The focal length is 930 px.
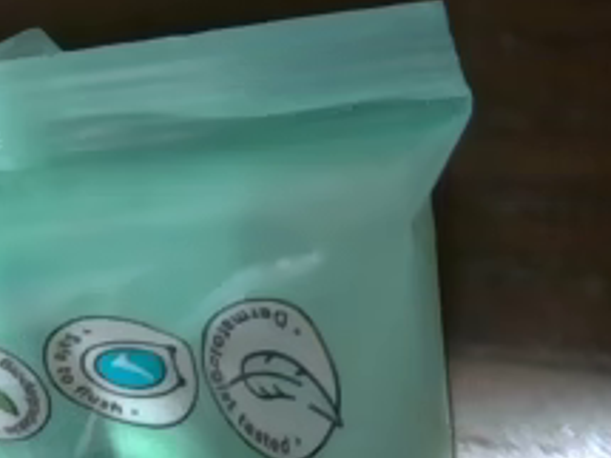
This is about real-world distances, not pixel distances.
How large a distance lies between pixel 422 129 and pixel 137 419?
1.55 inches

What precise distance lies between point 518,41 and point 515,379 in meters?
0.034

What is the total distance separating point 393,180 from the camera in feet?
0.269

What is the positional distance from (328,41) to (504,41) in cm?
1.6

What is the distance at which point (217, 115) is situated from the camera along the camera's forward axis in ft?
0.278

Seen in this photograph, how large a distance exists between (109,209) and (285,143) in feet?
0.057

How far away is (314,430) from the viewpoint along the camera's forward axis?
0.295 feet

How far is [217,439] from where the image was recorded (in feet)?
0.299

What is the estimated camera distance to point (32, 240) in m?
0.087

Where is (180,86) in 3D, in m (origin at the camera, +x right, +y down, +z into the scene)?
(-0.011, -0.013, 0.084)

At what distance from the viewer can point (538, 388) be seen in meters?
0.092

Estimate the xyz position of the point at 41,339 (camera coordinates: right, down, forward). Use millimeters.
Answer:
(-25, 10, 89)

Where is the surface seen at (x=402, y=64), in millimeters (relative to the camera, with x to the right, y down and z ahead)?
(9, -15, 82)

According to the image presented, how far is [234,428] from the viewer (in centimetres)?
9.0

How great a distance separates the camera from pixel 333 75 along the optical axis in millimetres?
83

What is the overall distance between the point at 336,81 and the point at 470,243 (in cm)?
2.0

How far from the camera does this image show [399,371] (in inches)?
3.47
